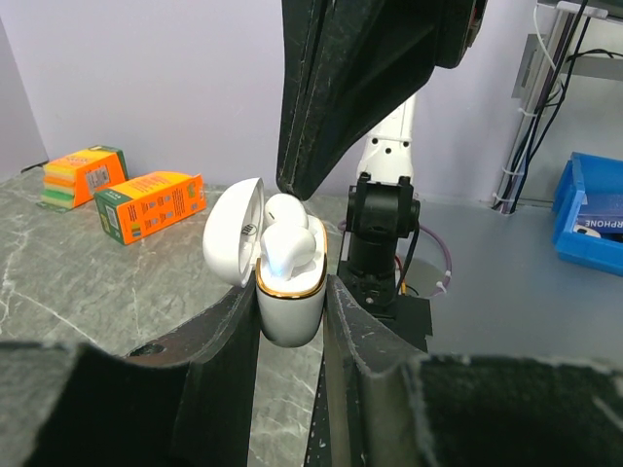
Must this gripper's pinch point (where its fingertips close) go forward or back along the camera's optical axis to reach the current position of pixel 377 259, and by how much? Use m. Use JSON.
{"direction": "forward", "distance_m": 0.354}

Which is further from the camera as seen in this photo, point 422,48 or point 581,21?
point 581,21

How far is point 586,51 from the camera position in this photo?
60.8 centimetres

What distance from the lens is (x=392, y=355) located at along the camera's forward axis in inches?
2.86

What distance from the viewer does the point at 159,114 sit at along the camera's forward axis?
78.7cm

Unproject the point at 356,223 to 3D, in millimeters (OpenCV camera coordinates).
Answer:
(56, -15, 463)

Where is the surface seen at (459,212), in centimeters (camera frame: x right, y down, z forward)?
(28.4, -4.4, 72.1)

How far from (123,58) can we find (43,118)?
0.860 ft

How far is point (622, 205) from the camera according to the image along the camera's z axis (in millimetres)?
646

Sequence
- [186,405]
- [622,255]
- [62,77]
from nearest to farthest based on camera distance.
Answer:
[186,405]
[622,255]
[62,77]

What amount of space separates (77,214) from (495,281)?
2.298 feet

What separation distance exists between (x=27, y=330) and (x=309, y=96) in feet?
1.576

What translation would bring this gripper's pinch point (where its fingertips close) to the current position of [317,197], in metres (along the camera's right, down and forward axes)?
(0.021, -0.093, 0.609)

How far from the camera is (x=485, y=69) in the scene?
0.653 meters

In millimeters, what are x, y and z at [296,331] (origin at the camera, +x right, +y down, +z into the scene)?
(-4, 30, 120)

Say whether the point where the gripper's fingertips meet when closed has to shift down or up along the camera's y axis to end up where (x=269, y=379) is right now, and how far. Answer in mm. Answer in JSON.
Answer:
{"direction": "down", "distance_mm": 131}

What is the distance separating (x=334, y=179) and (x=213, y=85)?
11.85 inches

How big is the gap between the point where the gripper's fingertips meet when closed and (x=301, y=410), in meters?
0.263

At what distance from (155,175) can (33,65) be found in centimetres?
41.7

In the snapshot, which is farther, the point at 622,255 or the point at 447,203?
the point at 447,203

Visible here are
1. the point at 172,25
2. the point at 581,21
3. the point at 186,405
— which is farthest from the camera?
the point at 172,25

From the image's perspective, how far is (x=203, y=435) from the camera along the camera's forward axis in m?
0.066

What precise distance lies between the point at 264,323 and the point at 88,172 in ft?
2.352

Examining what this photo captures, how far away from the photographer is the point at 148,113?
2.592ft

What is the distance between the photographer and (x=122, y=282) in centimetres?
51.7

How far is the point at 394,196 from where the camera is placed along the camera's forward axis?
44.1cm

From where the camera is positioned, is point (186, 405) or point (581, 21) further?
point (581, 21)
